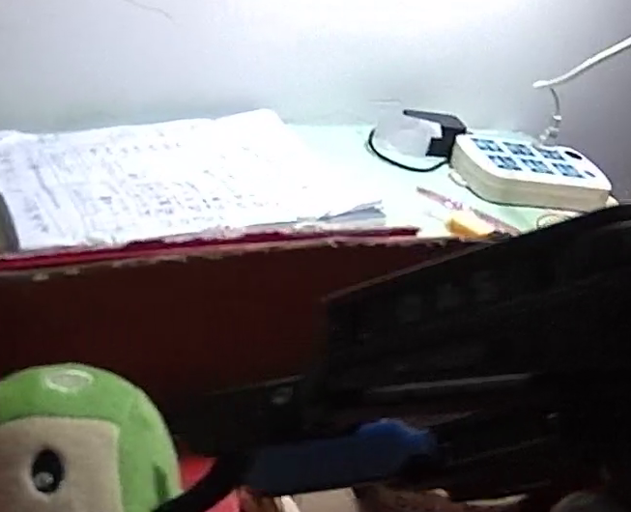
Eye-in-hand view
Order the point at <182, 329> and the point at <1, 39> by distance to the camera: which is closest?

the point at <182, 329>

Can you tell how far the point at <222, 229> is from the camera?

approx. 20.7 in

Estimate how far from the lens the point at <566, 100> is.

approx. 36.9 in

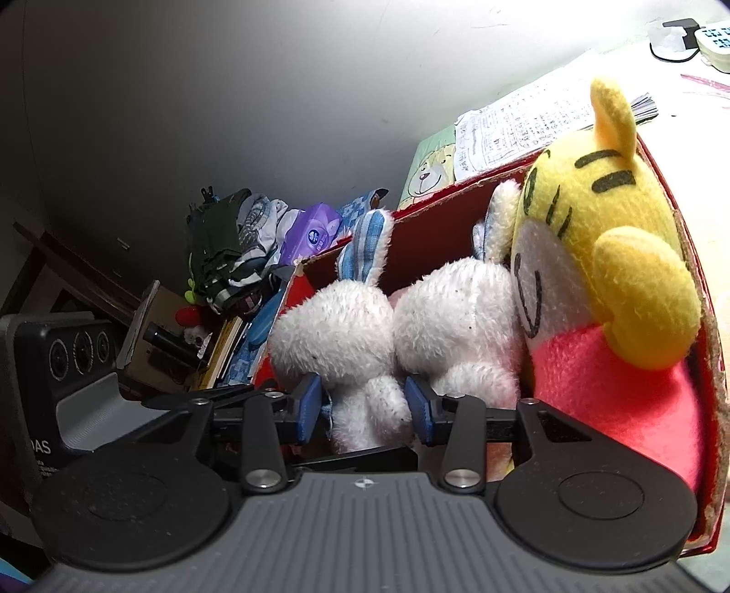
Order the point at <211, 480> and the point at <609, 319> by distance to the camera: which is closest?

the point at <211, 480>

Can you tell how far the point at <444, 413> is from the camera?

approx. 3.8 in

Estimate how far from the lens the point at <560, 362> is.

approx. 4.4 in

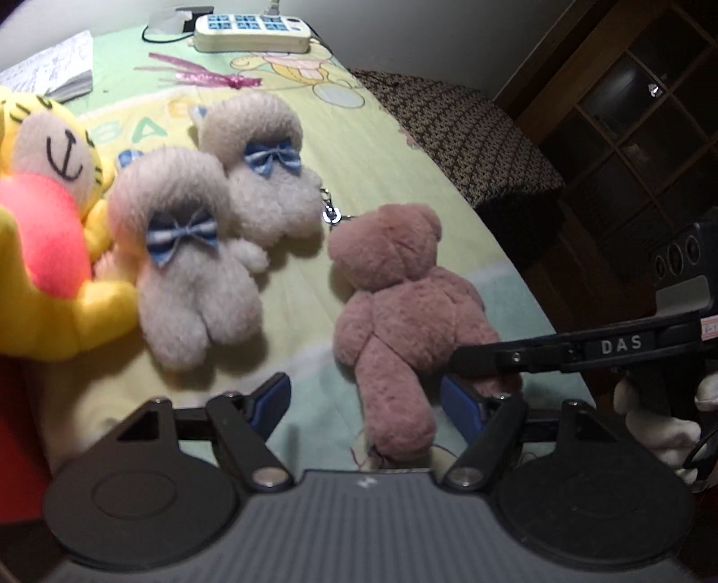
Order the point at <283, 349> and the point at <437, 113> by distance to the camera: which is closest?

the point at <283, 349>

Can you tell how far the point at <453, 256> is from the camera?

approx. 11.8 in

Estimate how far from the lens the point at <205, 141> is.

approx. 7.5 in

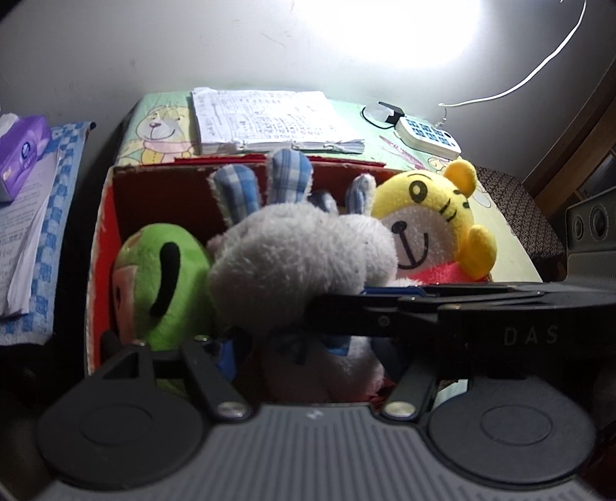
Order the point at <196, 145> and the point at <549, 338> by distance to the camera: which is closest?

the point at <549, 338>

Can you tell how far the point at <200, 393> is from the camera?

approx. 2.6 in

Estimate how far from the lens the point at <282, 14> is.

approx. 16.3 in

